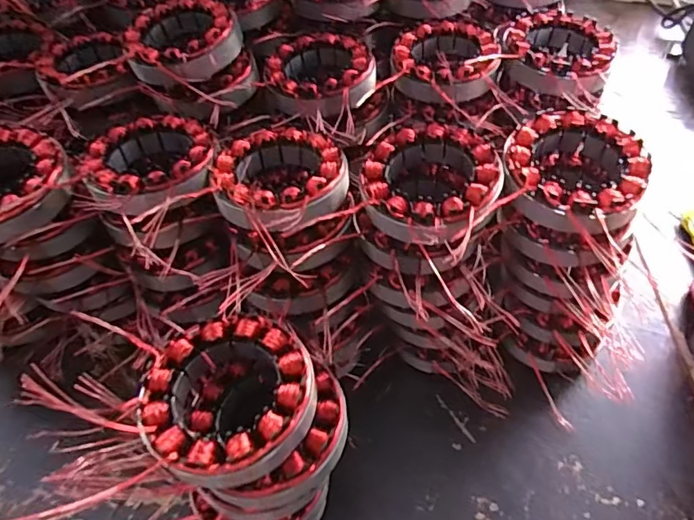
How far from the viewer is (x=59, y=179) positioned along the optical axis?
1.123 ft

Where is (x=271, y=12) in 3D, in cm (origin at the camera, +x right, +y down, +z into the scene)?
(-7.7, -25.4, 52.2)

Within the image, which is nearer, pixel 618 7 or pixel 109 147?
pixel 109 147

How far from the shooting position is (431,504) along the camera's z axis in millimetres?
362

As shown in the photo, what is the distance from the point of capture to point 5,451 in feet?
1.36

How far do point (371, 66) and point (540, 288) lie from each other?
214 mm

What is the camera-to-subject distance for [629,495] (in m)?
0.35

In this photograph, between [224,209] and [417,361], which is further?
[417,361]

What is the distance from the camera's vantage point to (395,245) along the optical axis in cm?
31.6

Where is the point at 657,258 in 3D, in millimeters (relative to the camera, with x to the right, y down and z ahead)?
(314, -2, 492)

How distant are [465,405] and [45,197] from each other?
13.30 inches

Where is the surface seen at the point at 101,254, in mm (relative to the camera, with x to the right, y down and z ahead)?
(-185, -4, 391)

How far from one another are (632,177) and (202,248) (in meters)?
0.29

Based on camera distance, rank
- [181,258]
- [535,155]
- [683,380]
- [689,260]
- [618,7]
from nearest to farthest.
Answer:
1. [535,155]
2. [181,258]
3. [683,380]
4. [689,260]
5. [618,7]

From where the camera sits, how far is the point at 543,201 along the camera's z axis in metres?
0.29

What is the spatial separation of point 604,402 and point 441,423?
0.434ft

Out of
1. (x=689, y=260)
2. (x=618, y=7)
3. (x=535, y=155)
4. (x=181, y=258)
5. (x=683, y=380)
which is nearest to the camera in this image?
(x=535, y=155)

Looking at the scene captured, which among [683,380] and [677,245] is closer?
[683,380]

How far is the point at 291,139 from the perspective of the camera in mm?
350

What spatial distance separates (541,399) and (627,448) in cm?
7.0

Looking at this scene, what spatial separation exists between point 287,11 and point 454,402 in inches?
16.91

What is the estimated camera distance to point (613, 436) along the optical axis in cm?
37.8

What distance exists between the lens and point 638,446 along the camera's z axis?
0.37 m
